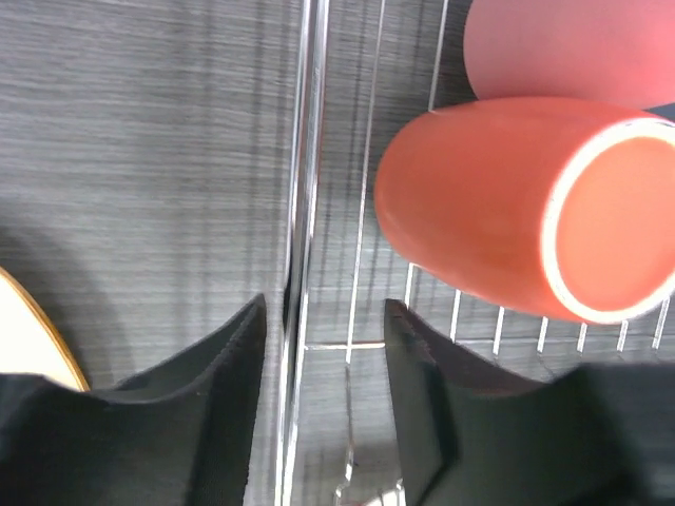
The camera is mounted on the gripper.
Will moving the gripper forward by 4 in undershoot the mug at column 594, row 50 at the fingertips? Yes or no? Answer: No.
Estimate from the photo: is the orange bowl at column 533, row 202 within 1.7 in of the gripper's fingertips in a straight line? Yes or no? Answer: No.
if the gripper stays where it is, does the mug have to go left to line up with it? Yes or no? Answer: Yes.
